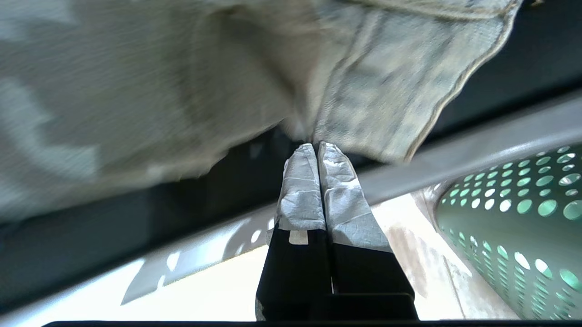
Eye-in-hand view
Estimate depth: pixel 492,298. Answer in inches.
21.3 in
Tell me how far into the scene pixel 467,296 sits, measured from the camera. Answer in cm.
53.9 cm
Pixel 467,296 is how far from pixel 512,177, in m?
0.280 m
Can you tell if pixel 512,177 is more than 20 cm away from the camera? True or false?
true
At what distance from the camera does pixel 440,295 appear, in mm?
534 mm
